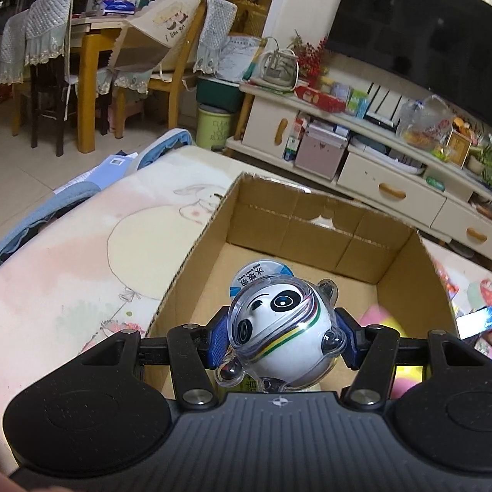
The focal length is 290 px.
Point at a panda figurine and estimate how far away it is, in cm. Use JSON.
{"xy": [287, 340], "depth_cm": 11.1}
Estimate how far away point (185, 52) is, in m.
1.148
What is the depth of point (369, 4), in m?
1.057
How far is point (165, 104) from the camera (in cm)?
175.1
